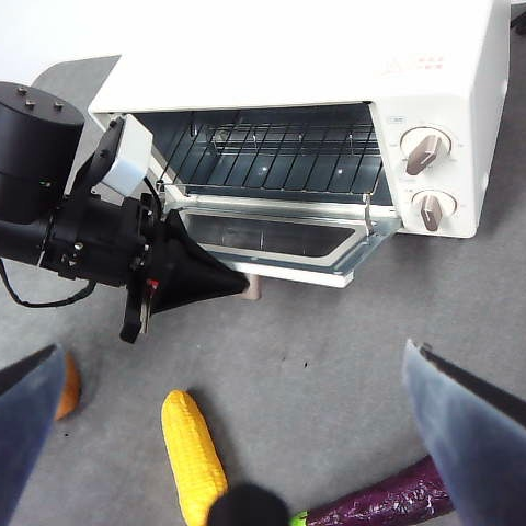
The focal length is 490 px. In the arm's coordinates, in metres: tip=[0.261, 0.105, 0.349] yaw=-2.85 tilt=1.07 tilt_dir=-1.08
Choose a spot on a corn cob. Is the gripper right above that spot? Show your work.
Corn cob: pixel (199, 476)
Where the gripper would land: below the picture
Gap right in the picture: about -0.141 m
Gap up in the picture: about 0.056 m
Picture right, in the arm's axes = (cos(yaw), sin(yaw)) = (cos(-2.85), sin(-2.85)) = (-0.958, -0.287)
Picture up, in the arm's axes = (-sin(yaw), cos(yaw)) = (0.287, -0.958)
Move = gap right * picture right + gap up * picture up = -0.141 * (-0.958, -0.287) + 0.056 * (0.287, -0.958) = (0.151, -0.013) m
Goal = tip + move = (0.261, 0.105) + (0.151, -0.013) = (0.412, 0.092) m
Distance to move = sqrt(0.151^2 + (-0.013)^2) = 0.152 m
Lined up (within 0.02 m)? 0.152 >= 0.02, so no
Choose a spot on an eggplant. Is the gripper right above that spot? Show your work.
Eggplant: pixel (411, 498)
Where the gripper would land: below the picture
Gap right in the picture: about 0.030 m
Gap up in the picture: about 0.028 m
Picture right, in the arm's axes = (cos(yaw), sin(yaw)) = (cos(-2.85), sin(-2.85)) = (-0.958, -0.287)
Picture up, in the arm's axes = (-sin(yaw), cos(yaw)) = (0.287, -0.958)
Move = gap right * picture right + gap up * picture up = 0.030 * (-0.958, -0.287) + 0.028 * (0.287, -0.958) = (-0.021, -0.035) m
Goal = tip + move = (0.261, 0.105) + (-0.021, -0.035) = (0.240, 0.070) m
Distance to move = sqrt((-0.021)^2 + (-0.035)^2) = 0.041 m
Lined up (within 0.02 m)? 0.041 >= 0.02, so no
